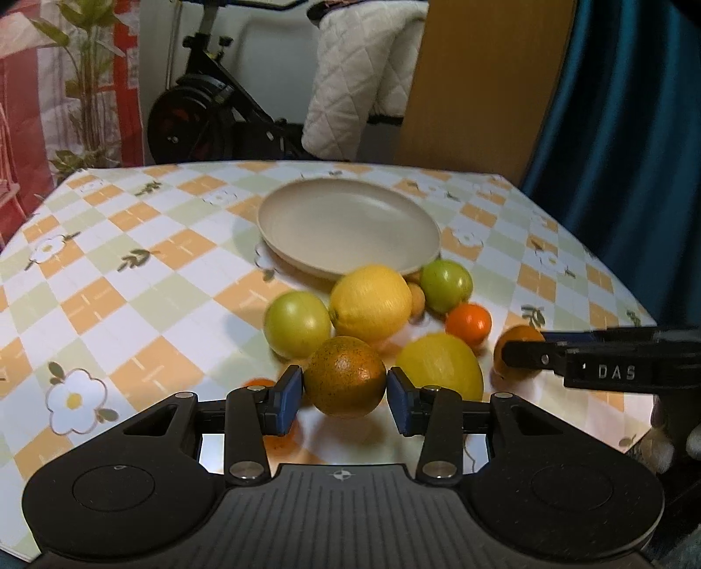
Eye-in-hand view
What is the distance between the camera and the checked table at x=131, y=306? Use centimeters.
24.3
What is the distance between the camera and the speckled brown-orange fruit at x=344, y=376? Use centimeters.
14.5
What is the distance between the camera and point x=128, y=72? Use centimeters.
69.5
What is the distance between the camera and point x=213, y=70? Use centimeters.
93.9
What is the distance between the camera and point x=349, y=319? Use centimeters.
22.3
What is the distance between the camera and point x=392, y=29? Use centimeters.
62.5
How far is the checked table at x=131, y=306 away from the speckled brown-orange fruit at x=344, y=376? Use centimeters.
21.0
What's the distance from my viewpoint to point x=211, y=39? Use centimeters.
88.4
